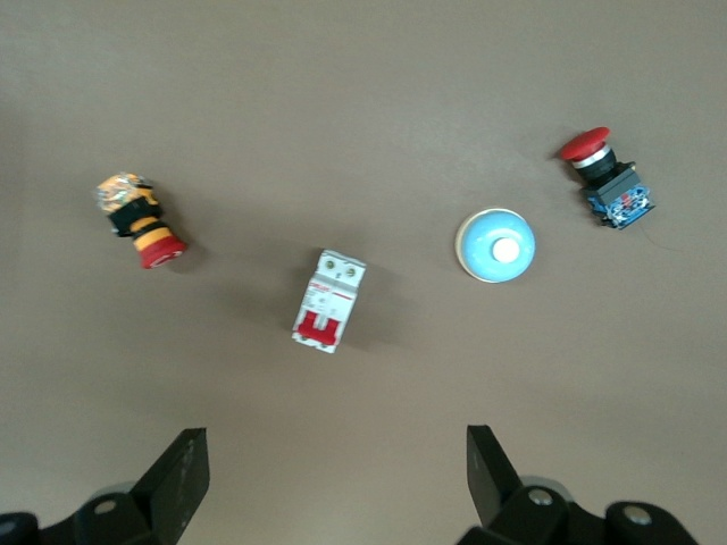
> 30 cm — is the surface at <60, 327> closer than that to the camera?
No.
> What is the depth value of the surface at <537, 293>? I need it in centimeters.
39.2
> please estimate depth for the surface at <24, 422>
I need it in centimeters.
43.1
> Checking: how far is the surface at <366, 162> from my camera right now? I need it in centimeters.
37.3
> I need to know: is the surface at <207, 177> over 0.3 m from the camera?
Yes.
